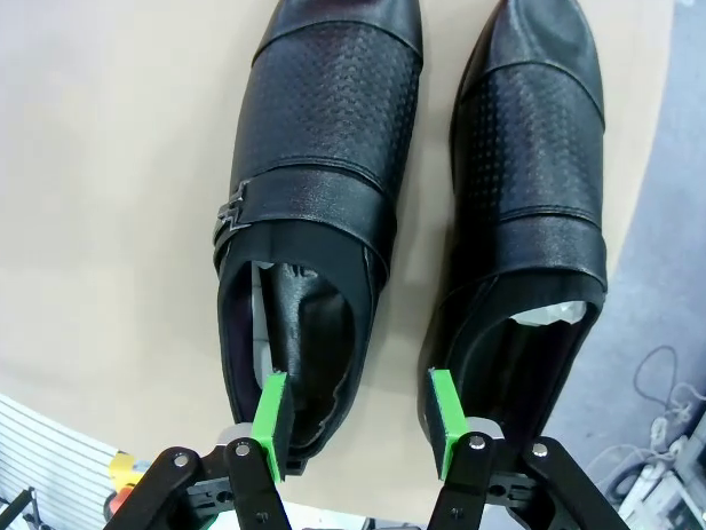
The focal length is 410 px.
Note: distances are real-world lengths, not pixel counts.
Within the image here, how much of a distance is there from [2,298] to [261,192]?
11.62 inches

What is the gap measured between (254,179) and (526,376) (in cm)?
16.8

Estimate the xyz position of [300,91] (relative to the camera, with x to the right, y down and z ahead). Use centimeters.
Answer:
(-2.2, -7.4, 16.6)

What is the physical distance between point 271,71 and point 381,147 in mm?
67

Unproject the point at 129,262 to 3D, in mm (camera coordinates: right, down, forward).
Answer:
(-151, -2, 253)

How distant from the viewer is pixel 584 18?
0.572 feet

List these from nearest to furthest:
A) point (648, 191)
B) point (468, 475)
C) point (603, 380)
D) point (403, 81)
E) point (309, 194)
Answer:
point (468, 475) < point (309, 194) < point (403, 81) < point (648, 191) < point (603, 380)

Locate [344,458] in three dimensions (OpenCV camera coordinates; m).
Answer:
(-0.006, 0.148, 0.295)

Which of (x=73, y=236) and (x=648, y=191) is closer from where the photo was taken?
(x=73, y=236)

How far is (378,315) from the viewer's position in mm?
258

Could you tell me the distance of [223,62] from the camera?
0.215 m

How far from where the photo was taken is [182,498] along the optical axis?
8.2 centimetres

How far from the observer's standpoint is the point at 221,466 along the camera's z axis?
0.092 m

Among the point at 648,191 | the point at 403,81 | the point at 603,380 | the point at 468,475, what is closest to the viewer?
the point at 468,475

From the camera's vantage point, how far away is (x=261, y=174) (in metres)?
0.160

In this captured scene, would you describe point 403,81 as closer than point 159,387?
Yes

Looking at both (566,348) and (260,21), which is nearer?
(566,348)

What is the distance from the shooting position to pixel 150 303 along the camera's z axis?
0.858 ft

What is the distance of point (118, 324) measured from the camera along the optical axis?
267 mm

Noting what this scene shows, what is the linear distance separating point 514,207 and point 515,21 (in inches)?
3.97

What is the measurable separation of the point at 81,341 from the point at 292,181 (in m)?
0.244

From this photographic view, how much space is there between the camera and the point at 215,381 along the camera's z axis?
0.278m

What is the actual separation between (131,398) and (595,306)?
1.061 ft
